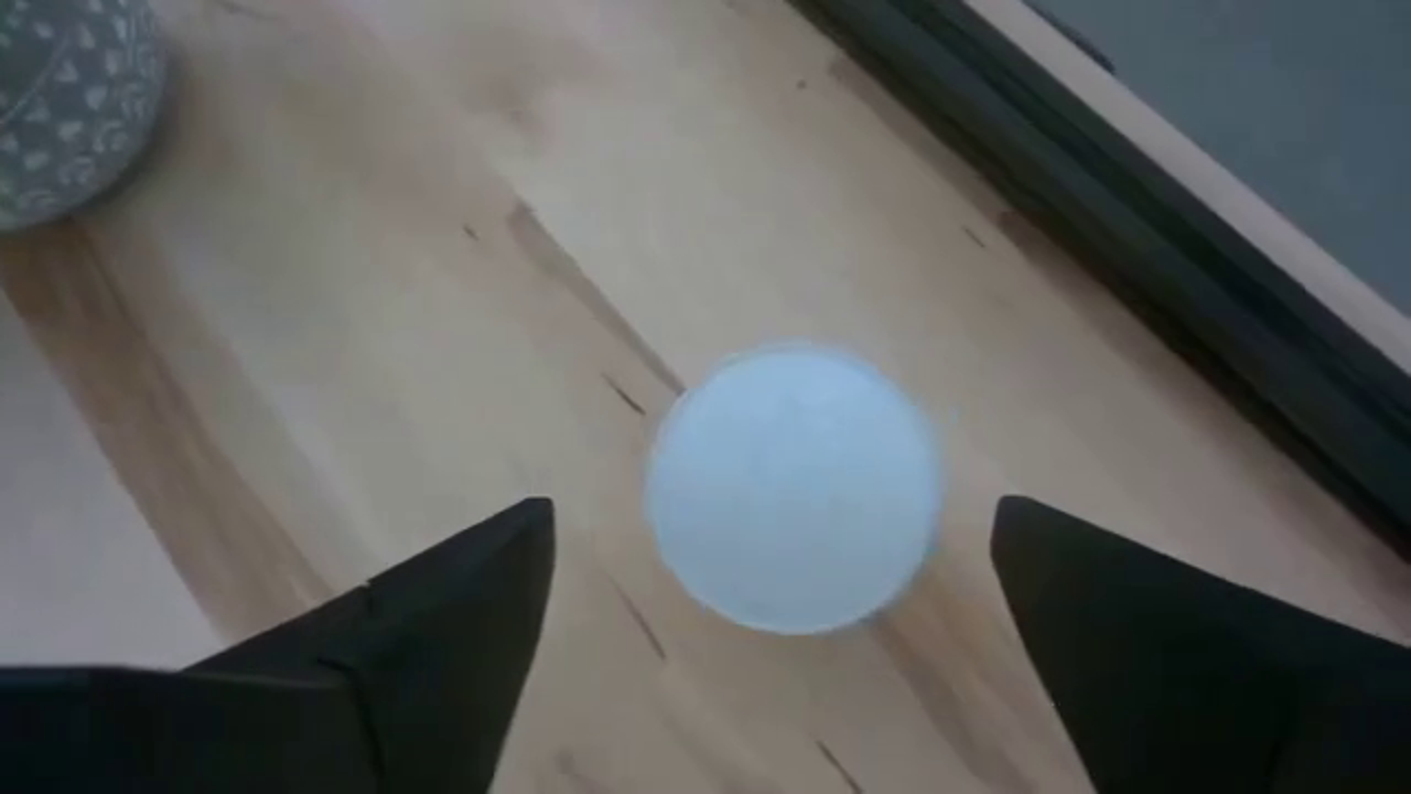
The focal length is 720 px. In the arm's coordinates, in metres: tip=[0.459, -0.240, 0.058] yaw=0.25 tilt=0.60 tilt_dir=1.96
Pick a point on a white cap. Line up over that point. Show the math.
White cap: pixel (796, 477)
Where the gripper would land: (776, 523)
Gap right in the picture ≈ 0.003 m
Gap up in the picture ≈ 0.008 m
Picture right, in the arm's axes = (cos(yaw), sin(yaw)) = (cos(0.25), sin(0.25)) = (0.969, 0.247)
Picture up, in the arm's axes = (-sin(yaw), cos(yaw)) = (-0.247, 0.969)
Move = gap right × picture right + gap up × picture up = 0.003 × (0.969, 0.247) + 0.008 × (-0.247, 0.969) = (0.001, 0.008) m
Goal = tip + move = (0.459, -0.240) + (0.001, 0.008) = (0.460, -0.232) m
Distance to move = √(0.001² + 0.008²) = 0.008 m
Lined up before moving (within 0.02 m)? 0.008 < 0.02, so yes
